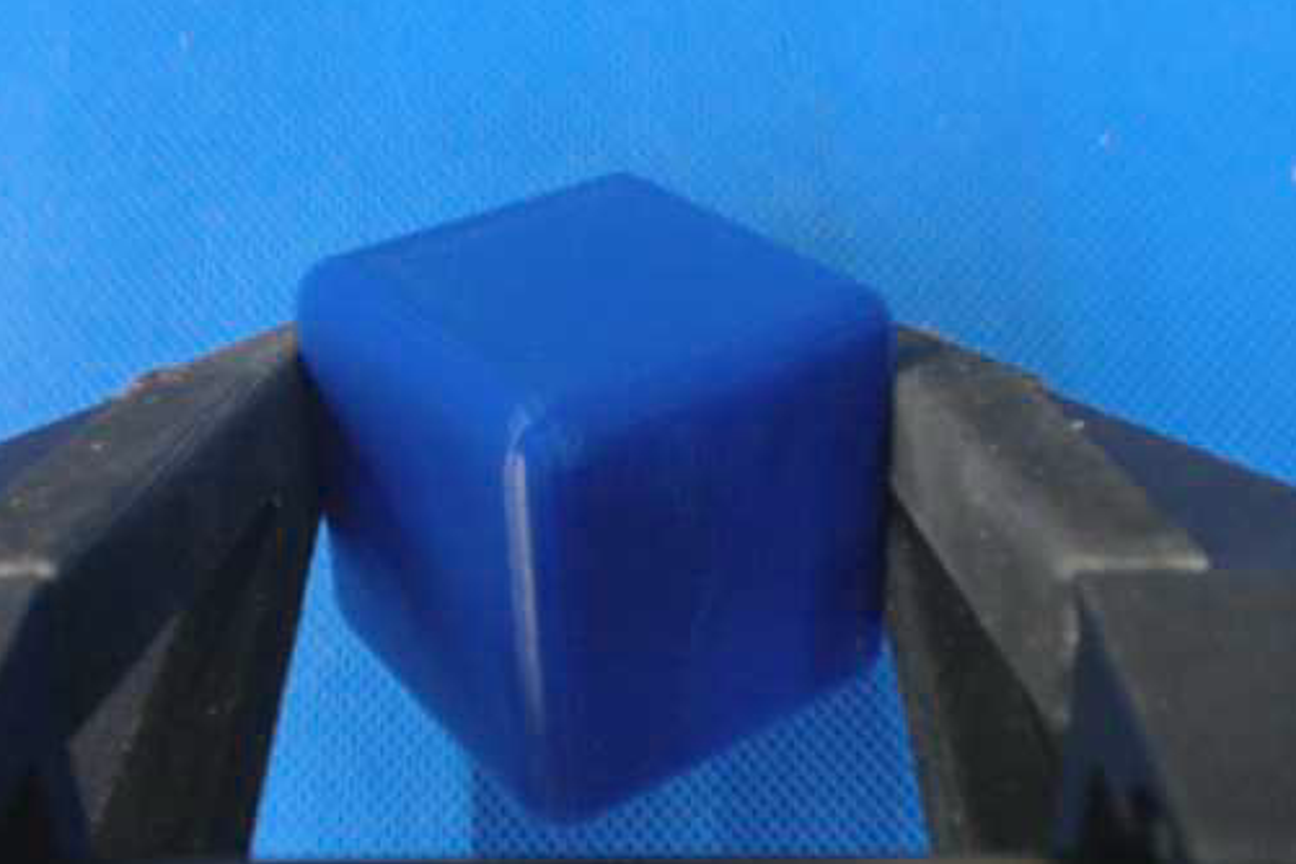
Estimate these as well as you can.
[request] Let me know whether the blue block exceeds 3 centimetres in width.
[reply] Yep.
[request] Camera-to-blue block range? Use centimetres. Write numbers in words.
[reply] Twelve centimetres.
